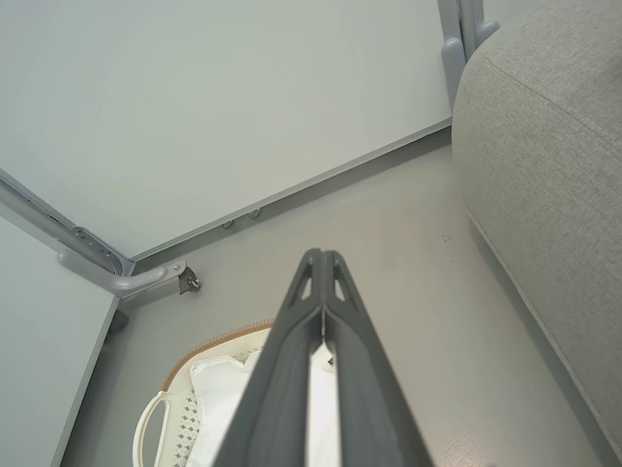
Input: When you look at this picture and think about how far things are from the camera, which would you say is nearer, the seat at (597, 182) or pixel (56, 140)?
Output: The seat at (597, 182), I think.
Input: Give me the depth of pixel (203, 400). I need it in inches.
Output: Around 19.7 in.
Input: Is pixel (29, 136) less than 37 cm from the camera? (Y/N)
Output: N
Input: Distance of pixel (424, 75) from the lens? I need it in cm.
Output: Approximately 61.9 cm.
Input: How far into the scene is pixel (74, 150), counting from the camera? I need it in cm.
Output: Roughly 66.6 cm.
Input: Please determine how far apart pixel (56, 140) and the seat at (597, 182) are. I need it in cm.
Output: Roughly 86.0 cm.
